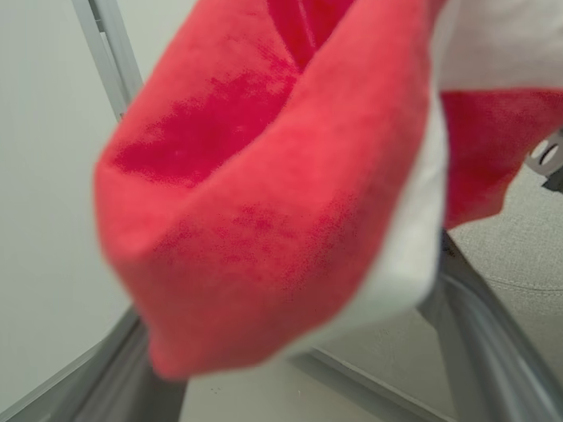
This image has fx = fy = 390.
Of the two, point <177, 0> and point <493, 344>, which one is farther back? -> point <177, 0>
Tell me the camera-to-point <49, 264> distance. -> 30.2 inches
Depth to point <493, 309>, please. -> 2.6 inches
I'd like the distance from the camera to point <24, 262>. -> 29.0 inches
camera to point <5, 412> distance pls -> 29.8 inches
